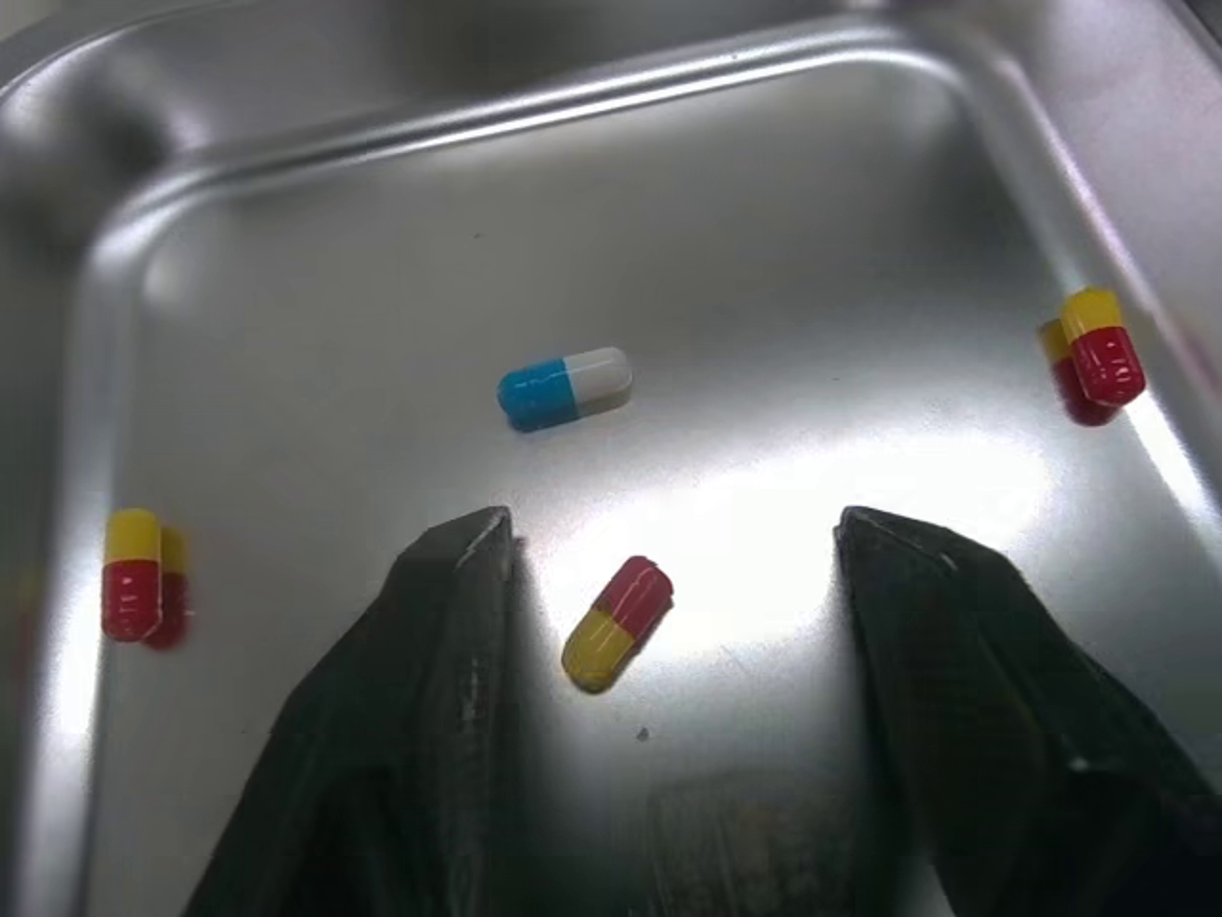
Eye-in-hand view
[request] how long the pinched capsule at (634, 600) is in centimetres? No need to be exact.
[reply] 2 cm.
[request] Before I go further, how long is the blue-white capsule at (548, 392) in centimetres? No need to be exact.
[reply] 2 cm.
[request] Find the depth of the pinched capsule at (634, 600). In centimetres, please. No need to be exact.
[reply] 10 cm.
